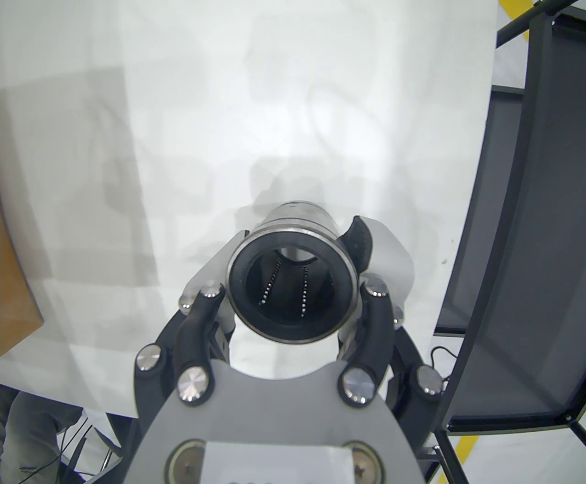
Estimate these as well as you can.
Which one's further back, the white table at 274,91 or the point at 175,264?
The point at 175,264.
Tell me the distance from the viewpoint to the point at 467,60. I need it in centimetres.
10.8 cm.
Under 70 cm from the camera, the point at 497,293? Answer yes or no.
Yes.
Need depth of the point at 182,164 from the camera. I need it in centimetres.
13.8 cm.
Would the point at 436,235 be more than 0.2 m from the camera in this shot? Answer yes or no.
No.
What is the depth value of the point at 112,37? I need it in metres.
0.115 m.
